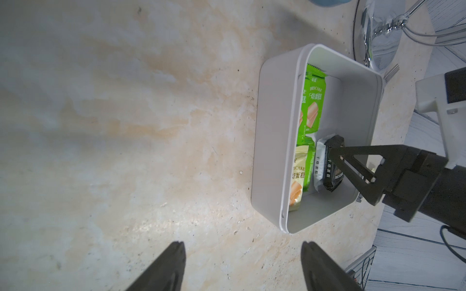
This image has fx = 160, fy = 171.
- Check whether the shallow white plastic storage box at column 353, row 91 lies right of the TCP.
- yep
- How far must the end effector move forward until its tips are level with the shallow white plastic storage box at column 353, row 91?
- Approximately 194 mm.
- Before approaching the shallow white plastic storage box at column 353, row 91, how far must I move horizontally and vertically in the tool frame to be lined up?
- Right: 176 mm and up: 53 mm.
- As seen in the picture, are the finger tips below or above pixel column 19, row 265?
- Above.
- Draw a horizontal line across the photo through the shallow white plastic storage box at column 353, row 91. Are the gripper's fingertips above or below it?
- Below.
